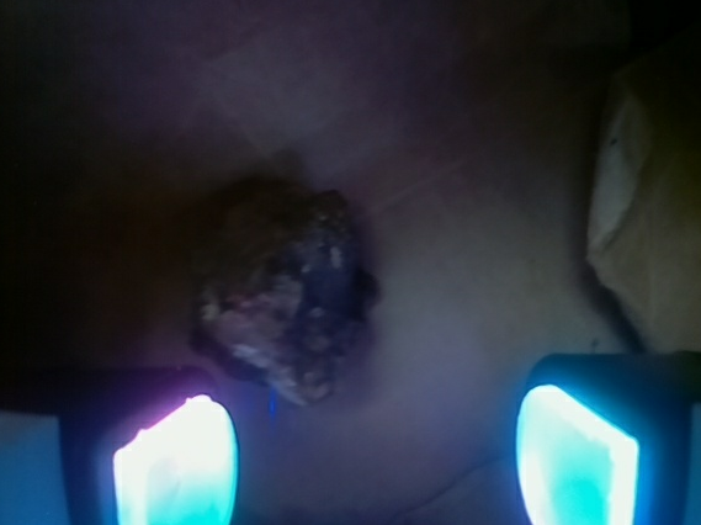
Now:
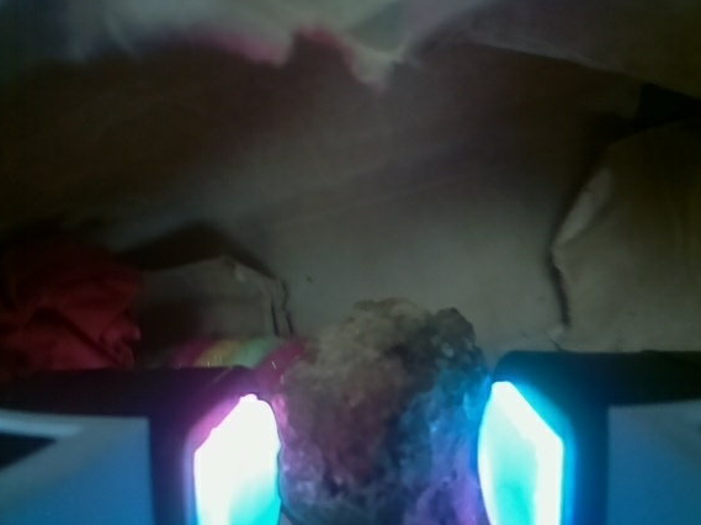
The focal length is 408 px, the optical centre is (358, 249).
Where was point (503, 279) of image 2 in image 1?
[522, 328]
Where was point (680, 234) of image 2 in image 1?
out of view
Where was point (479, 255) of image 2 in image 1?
[472, 300]
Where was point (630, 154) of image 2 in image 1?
[652, 84]
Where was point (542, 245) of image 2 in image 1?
[568, 258]
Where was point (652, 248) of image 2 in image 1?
out of view
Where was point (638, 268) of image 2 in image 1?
out of view
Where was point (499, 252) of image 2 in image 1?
[503, 286]
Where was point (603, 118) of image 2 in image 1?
[592, 49]
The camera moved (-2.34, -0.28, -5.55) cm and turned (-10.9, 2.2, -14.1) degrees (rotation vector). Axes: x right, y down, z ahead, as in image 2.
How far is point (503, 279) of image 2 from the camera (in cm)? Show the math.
Same point in image 1: (522, 328)
Lens distortion: small
Corrected for the turn = (522, 328) rotated by (10.9, -2.2, 14.1) degrees = (486, 284)
Shift in x = 486 - 503 = -17 px
Pixels from centre = 486 - 358 = 128 px
Depth = (focal length * move right - pixels from centre * move ahead) / shift = (408 * (-2.34) - 128 * (-5.55)) / (-17) = (-954.72 - (-710.4)) / (-17) = -244.32 / (-17) = 14.4 cm
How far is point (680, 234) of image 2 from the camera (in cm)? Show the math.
Same point in image 1: out of view, so can't triangulate
Depth by eye ≈ 14.0 cm
